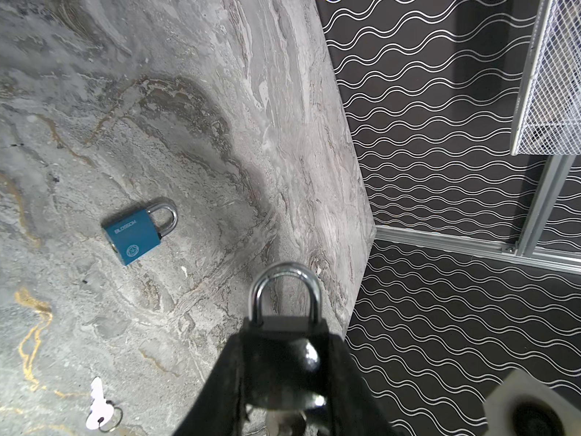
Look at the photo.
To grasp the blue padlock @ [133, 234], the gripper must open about 4 centimetres.
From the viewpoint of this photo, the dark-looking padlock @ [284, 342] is 8 centimetres away.
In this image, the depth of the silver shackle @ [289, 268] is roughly 9 centimetres.
